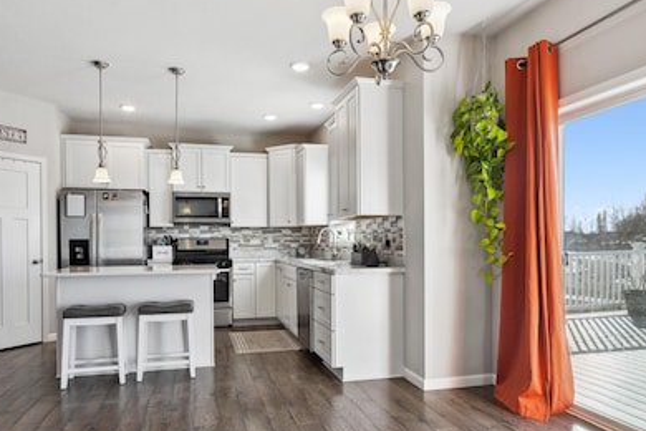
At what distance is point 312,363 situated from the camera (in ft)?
14.4

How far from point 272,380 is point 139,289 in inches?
54.7

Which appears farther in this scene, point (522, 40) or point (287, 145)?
point (287, 145)

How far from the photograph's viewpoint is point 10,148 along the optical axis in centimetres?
505

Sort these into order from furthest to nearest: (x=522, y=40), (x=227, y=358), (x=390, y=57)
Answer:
(x=227, y=358) > (x=522, y=40) > (x=390, y=57)

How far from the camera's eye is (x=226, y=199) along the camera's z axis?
256 inches

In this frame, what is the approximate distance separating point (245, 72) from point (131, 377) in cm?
283

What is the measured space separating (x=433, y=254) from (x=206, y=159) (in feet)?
12.6

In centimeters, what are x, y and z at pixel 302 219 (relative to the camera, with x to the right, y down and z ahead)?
(-28, 7, 651)

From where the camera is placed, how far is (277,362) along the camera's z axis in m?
4.44

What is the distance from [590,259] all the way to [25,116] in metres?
5.45

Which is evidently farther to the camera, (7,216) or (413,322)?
(7,216)

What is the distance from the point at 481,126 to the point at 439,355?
5.52 feet

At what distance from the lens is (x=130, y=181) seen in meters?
6.01

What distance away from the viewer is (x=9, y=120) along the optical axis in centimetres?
505

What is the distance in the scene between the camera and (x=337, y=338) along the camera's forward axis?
3.81 m

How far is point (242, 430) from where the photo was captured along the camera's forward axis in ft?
9.18

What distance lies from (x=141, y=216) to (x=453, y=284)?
386 cm

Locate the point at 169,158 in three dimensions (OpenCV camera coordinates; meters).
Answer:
(-1.99, -0.72, 6.34)

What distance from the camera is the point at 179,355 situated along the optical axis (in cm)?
415

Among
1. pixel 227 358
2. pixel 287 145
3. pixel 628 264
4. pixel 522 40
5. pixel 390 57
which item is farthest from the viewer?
pixel 287 145

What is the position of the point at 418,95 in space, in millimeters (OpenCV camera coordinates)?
(716, -893, 3750)
